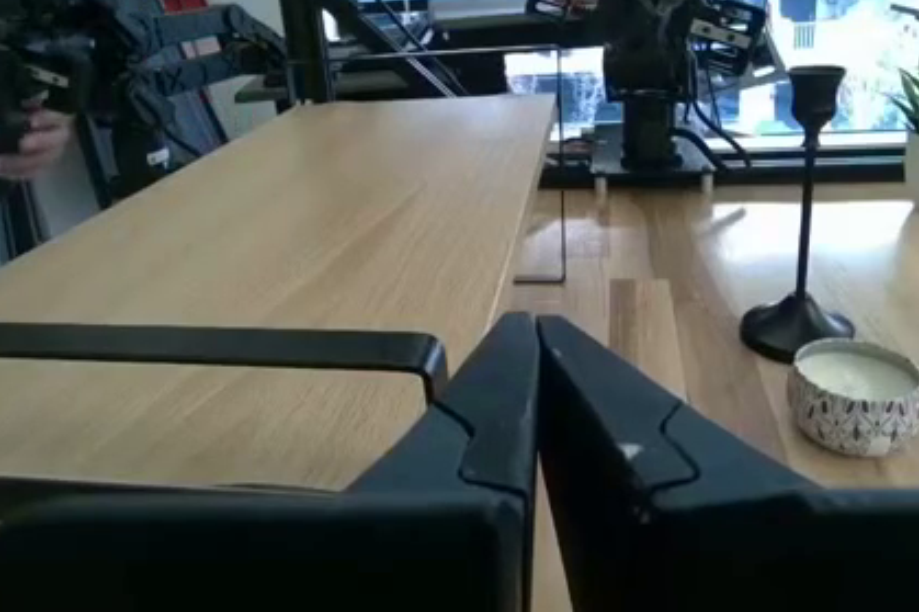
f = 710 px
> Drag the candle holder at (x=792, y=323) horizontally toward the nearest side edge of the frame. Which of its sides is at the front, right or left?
right
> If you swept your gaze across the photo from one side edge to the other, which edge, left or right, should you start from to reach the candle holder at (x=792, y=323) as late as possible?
left
